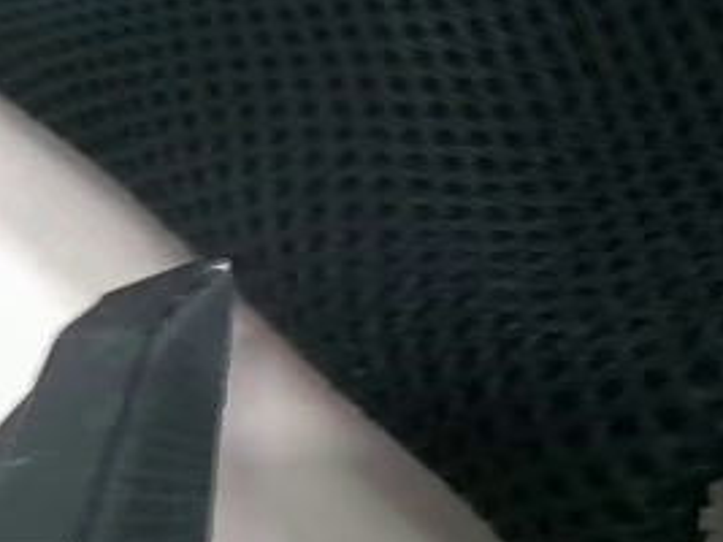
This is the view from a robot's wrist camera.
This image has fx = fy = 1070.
* **depth of the spot at <274, 234>:** 11.1 cm
* **camera distance the spot at <320, 131> minus the spot at <177, 342>:** 3.4 cm
* **closest between the spot at <572, 201> and the spot at <60, 266>:** The spot at <572, 201>
* **the spot at <464, 174> depth:** 10.5 cm
